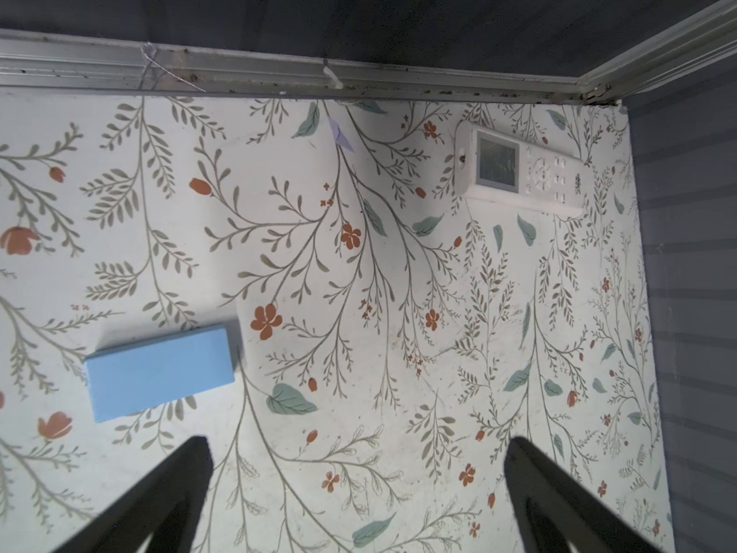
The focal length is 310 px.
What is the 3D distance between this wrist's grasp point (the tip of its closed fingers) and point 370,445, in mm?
137

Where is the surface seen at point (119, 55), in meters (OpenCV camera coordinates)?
(-0.157, -0.130, 0.189)

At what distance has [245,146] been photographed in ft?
0.590

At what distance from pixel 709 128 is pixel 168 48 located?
21.66 inches

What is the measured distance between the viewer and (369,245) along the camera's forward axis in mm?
219

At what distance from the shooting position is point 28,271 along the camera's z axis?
0.442 feet

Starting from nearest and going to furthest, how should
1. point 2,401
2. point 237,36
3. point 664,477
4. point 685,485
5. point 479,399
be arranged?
point 2,401 → point 237,36 → point 479,399 → point 664,477 → point 685,485

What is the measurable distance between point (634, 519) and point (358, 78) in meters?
0.559

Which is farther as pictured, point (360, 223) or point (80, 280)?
point (360, 223)

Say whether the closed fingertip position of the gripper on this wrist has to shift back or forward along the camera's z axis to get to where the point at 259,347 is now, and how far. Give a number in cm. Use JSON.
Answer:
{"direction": "forward", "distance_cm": 8.8}

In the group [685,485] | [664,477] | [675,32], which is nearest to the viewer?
[675,32]

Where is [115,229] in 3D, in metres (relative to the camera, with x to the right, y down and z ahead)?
(-0.127, -0.022, 0.150)

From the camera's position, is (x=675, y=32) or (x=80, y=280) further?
(x=675, y=32)

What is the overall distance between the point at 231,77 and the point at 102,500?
0.253 meters

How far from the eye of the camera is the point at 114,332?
5.90 inches

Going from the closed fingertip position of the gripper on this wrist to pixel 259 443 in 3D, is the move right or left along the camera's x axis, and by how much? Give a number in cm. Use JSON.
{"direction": "left", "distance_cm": 6.2}

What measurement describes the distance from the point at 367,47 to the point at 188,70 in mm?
138

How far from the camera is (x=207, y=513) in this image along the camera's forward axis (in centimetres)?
16.9

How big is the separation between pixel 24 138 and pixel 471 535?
0.378 meters

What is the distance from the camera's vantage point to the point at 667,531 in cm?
42.6

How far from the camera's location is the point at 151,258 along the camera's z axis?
0.517ft

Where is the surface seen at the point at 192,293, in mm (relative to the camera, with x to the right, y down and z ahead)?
(-97, 9, 166)

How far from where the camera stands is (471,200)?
0.265 m

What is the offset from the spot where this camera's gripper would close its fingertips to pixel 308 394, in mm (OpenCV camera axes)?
(-35, 20, 102)

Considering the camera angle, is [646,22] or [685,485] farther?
[685,485]

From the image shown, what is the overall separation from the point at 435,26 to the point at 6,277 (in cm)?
30.7

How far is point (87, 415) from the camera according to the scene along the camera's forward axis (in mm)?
145
